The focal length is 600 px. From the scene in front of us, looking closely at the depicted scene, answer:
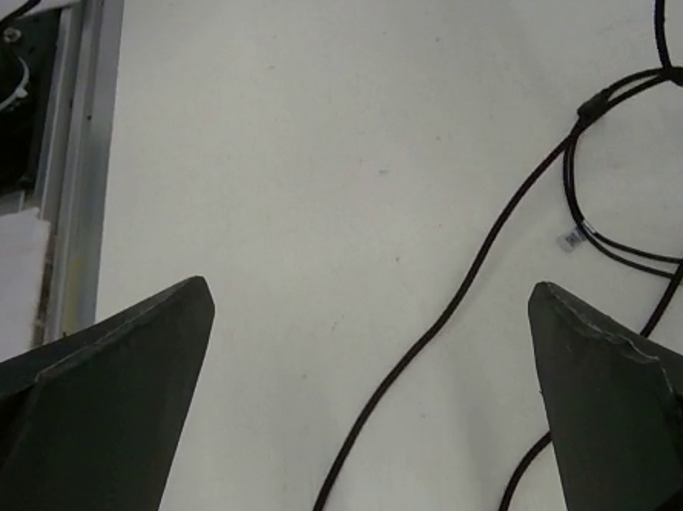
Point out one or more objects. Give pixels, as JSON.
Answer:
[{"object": "thin black cable", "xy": [573, 183]}]

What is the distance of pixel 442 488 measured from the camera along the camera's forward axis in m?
0.309

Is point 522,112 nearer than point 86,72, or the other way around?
point 522,112

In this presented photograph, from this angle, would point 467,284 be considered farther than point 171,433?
Yes

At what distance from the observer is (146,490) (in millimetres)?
120

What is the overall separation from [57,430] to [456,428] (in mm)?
263

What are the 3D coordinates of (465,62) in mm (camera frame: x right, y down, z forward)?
(93, -144, 436)

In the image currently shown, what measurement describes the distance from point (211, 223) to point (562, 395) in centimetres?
33.2

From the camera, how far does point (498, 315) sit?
0.343 meters

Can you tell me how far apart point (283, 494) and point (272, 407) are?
48mm

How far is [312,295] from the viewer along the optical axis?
14.90 inches

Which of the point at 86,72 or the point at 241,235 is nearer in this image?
the point at 241,235

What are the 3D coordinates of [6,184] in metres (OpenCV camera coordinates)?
(-0.255, -0.055, 0.478)

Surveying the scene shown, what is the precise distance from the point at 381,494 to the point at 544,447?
88 millimetres

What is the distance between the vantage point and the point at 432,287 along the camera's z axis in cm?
36.1

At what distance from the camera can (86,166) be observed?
1.593 ft

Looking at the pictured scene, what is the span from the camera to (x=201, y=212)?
429mm

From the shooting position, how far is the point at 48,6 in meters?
0.583
